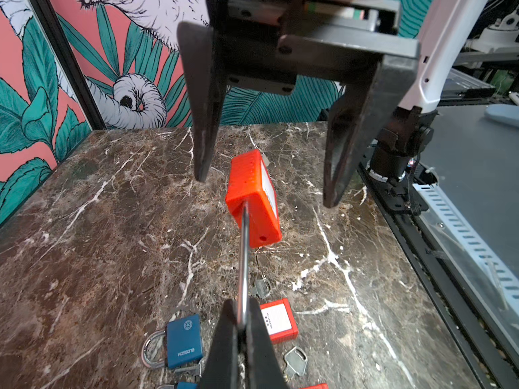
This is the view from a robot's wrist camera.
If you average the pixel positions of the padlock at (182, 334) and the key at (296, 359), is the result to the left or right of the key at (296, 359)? Left
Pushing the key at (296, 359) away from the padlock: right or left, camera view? Right
